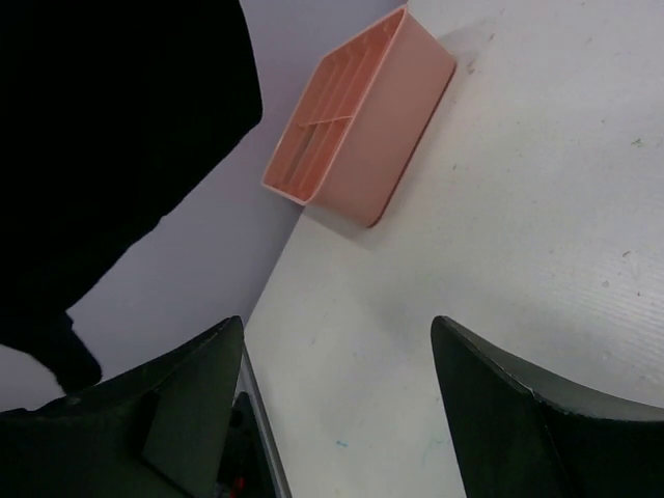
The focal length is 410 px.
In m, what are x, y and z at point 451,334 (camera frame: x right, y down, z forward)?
(0.036, 0.025, 0.130)

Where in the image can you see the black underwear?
[104,125]

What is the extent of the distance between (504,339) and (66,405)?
0.24 meters

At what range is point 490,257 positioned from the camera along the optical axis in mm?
290

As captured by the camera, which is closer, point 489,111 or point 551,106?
point 551,106

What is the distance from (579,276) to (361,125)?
10.30 inches

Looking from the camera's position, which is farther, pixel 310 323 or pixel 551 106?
pixel 310 323

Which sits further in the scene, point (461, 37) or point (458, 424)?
point (461, 37)

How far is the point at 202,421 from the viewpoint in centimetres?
10.4

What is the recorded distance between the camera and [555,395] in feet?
0.27

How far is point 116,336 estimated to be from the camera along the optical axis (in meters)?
0.69

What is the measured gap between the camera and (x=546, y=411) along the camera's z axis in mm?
72

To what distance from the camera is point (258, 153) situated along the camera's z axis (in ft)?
2.28

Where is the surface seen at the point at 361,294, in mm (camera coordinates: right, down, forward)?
(22, 39, 419)

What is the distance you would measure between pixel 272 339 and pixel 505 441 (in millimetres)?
521

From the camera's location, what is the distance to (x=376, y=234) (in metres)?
0.45

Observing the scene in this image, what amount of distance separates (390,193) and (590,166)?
0.729ft

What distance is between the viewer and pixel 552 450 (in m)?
0.07
